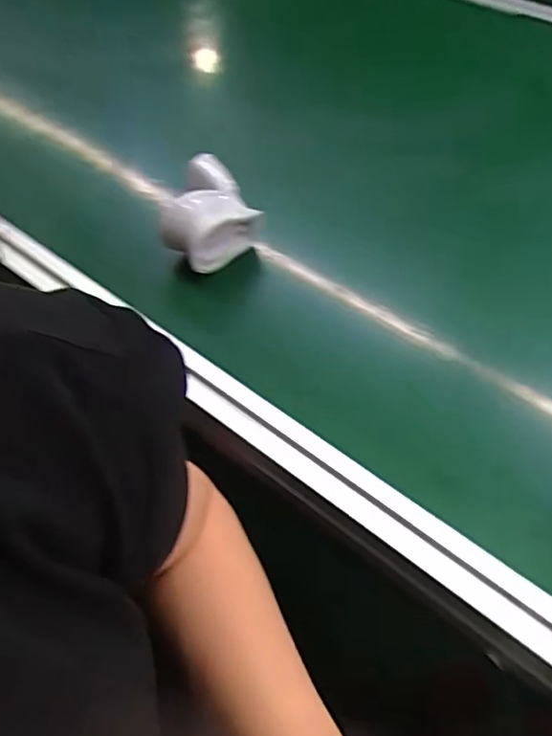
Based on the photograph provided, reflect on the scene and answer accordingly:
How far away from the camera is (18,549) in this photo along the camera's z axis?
0.692 ft

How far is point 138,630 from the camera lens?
11.54 inches

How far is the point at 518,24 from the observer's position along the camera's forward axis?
0.843 m

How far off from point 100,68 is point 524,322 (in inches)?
40.23

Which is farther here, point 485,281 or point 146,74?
point 485,281

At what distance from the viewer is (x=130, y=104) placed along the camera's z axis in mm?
1010

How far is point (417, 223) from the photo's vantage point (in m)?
1.207

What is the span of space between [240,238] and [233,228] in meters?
0.019

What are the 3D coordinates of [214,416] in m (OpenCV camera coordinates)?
(-0.051, 0.041, 0.487)

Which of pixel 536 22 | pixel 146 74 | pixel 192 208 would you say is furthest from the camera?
pixel 146 74

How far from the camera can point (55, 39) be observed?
0.991m

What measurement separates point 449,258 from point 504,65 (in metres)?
0.403

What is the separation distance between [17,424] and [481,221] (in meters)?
1.160

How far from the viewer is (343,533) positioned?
0.456 meters

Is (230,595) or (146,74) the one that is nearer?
(230,595)

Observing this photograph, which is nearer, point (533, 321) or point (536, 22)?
point (536, 22)

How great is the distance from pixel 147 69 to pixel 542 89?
2.137ft

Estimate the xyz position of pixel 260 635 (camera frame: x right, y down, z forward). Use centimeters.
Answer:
(-0.9, 16.2, 34.8)

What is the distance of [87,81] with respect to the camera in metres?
1.025

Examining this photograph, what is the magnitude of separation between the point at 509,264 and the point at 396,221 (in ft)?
0.933

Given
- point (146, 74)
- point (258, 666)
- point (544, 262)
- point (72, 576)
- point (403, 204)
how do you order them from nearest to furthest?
point (72, 576), point (258, 666), point (146, 74), point (403, 204), point (544, 262)

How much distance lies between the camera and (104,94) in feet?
3.356

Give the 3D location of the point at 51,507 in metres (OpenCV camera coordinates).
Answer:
(-0.083, 0.052, 0.216)
